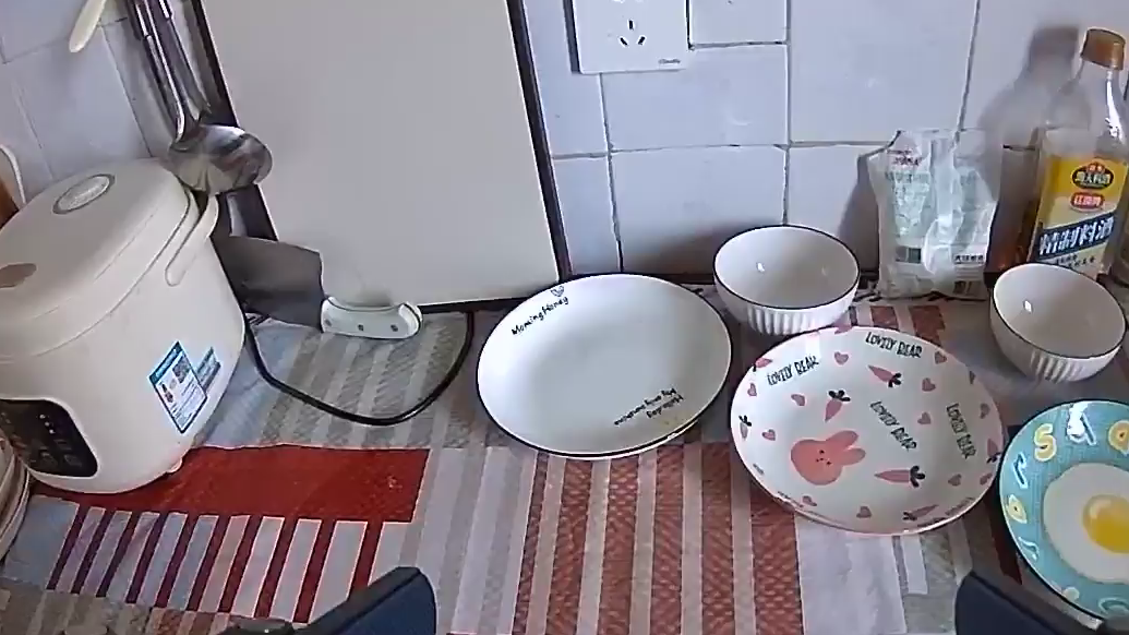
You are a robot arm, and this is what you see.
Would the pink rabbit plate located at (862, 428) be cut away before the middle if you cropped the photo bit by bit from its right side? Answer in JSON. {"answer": "yes"}
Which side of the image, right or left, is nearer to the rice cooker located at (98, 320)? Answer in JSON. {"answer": "left"}
